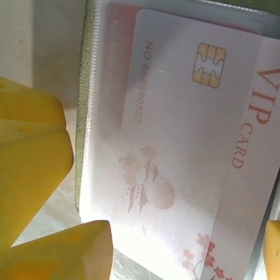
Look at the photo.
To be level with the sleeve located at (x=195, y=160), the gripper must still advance 1.6 centimeters.
